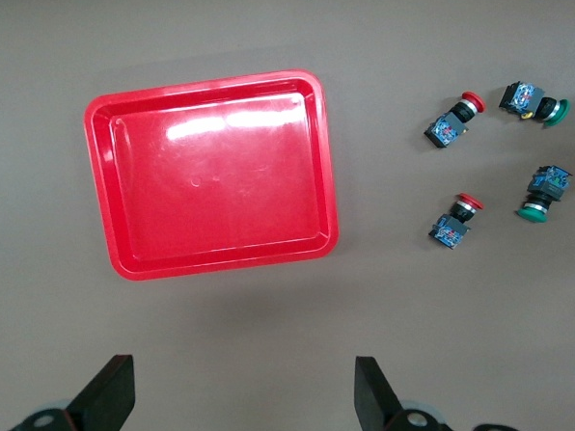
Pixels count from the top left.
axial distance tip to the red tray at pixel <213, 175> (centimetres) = 39.3
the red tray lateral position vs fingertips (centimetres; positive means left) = 7.2
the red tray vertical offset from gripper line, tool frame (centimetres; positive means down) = -9.8
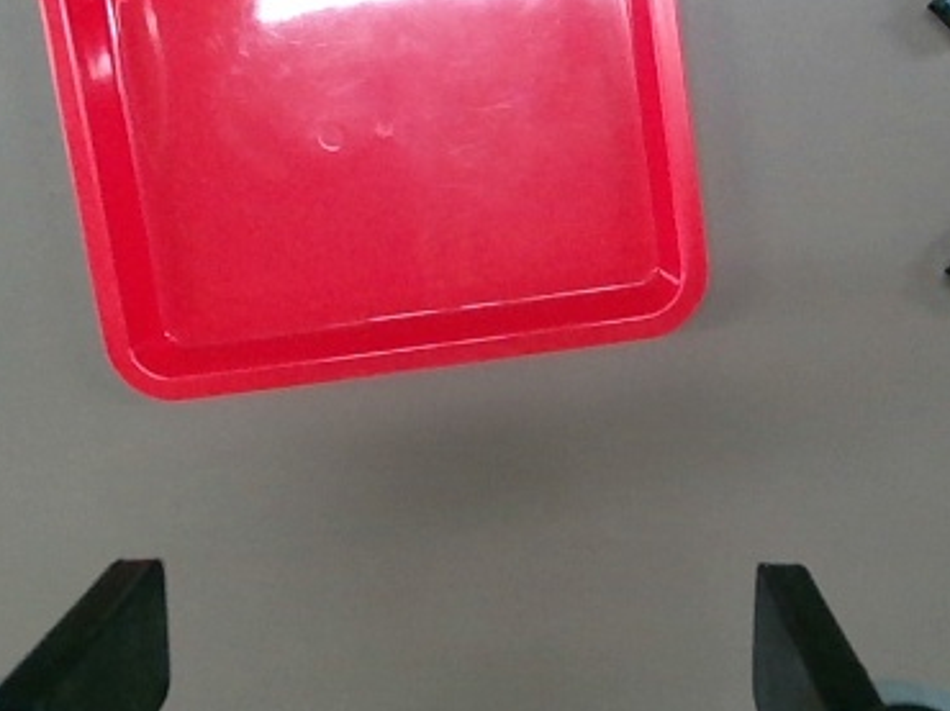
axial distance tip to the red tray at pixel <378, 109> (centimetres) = 39.8
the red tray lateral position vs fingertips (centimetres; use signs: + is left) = 7.3
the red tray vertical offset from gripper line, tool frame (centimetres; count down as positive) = -8.3
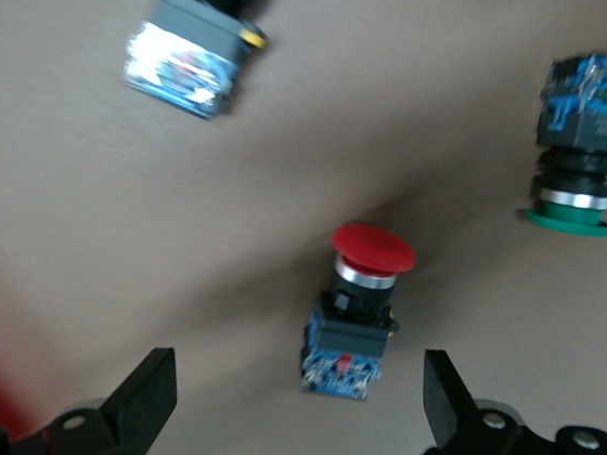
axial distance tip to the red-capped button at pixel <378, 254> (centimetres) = 2.0
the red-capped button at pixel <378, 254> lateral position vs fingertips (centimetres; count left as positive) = -3.2
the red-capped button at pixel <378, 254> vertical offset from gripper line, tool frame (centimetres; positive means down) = -3.7
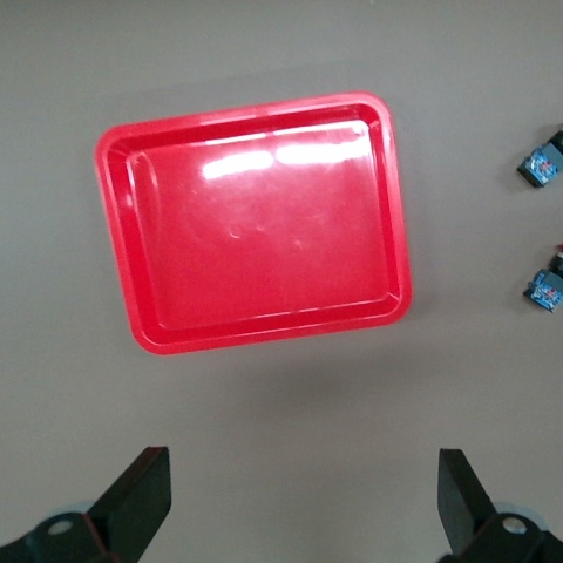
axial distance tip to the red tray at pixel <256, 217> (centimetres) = 38.4
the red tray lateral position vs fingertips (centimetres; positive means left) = 8.3
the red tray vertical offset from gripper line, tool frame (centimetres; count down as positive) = -11.1
